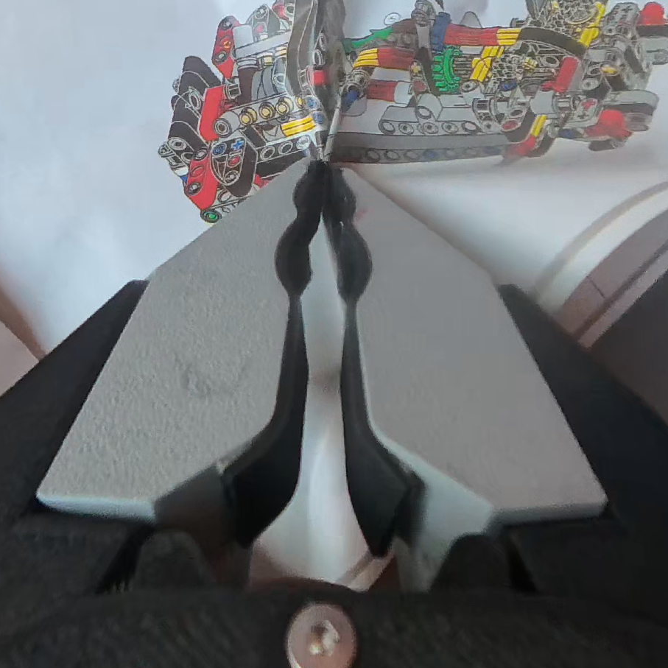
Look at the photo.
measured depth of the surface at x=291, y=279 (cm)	10.2
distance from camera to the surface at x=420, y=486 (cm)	7.2
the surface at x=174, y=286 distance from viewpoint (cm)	9.4
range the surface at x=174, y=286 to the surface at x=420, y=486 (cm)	4.9
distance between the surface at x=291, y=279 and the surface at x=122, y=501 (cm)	4.6
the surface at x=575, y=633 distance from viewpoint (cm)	5.6
